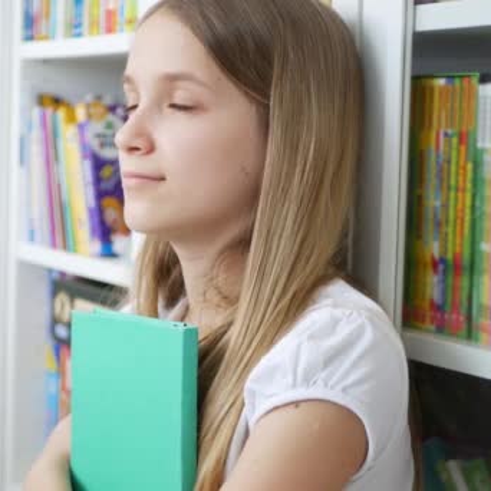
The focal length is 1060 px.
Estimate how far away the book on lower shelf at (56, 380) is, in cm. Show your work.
Endpoints: (56, 272), (49, 427)
Actual size ≈ 25.7 cm
Apparent size = sqrt((56 - 49)^2 + (427 - 272)^2) = 155 px
Distance = focal length * actual size / apparent size = 1060 * 25.7 / 155 = 175.8 cm
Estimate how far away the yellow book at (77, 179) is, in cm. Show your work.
Endpoints: (66, 105), (83, 254)
Actual size ≈ 23.5 cm
Apparent size = sqrt((83 - 66)^2 + (254 - 105)^2) = 150 px
Distance = focal length * actual size / apparent size = 1060 * 23.5 / 150 = 166.1 cm
